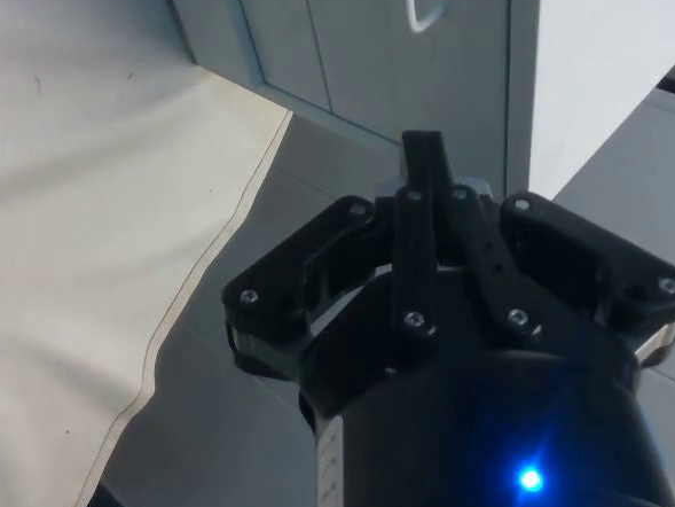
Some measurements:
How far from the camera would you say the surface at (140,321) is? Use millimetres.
Roughly 716 millimetres from the viewpoint.
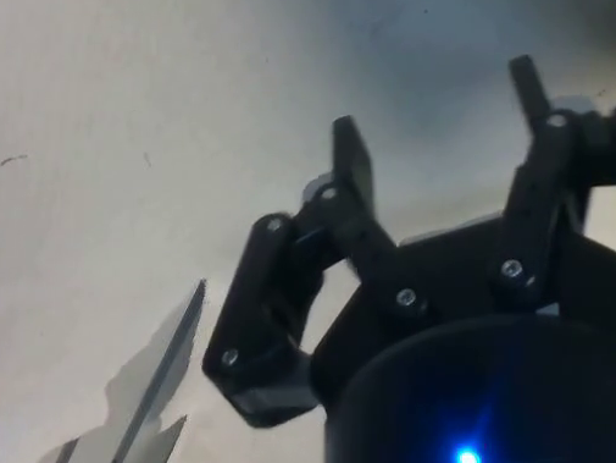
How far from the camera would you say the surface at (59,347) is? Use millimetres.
Roughly 533 millimetres from the viewpoint.
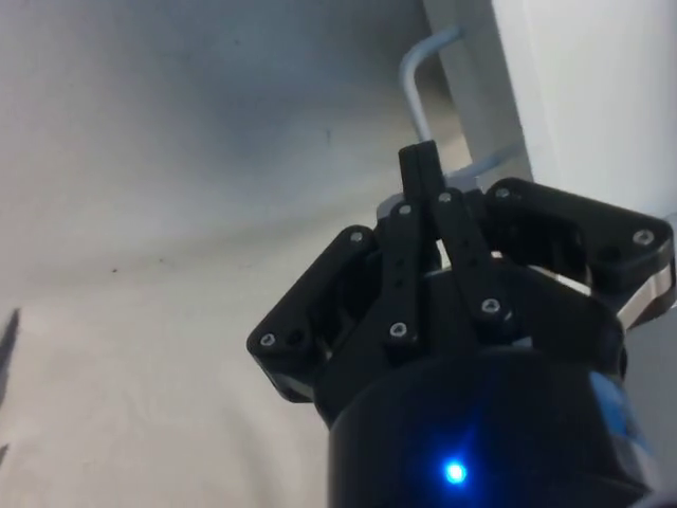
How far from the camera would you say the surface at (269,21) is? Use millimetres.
Roughly 464 millimetres from the viewpoint.
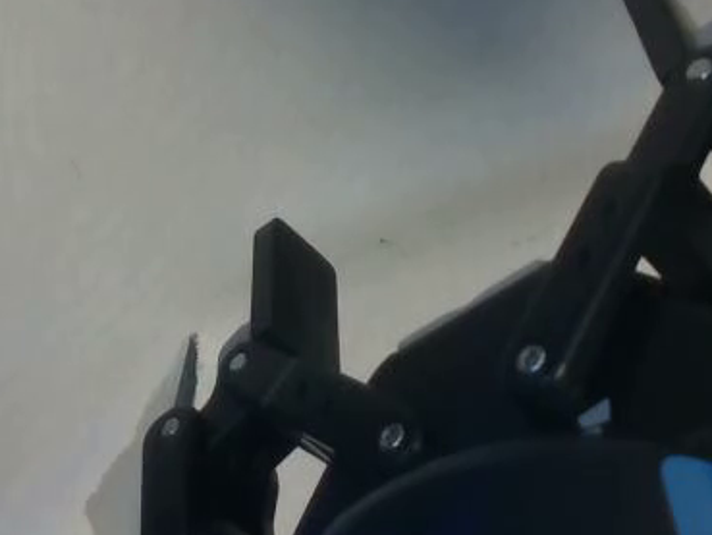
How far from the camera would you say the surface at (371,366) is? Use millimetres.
Roughly 599 millimetres from the viewpoint.
